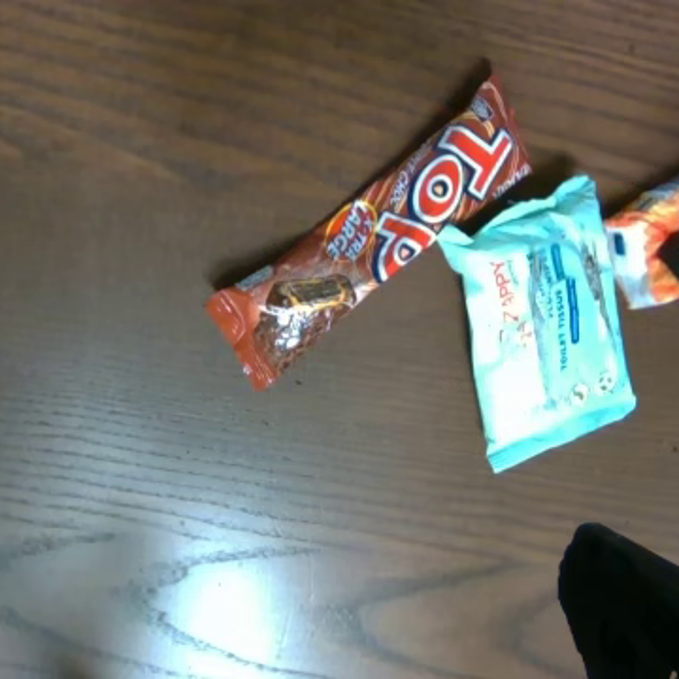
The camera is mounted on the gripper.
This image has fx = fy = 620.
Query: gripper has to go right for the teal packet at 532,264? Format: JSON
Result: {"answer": true}
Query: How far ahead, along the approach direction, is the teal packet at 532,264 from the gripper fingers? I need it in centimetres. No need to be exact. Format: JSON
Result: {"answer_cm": 20}
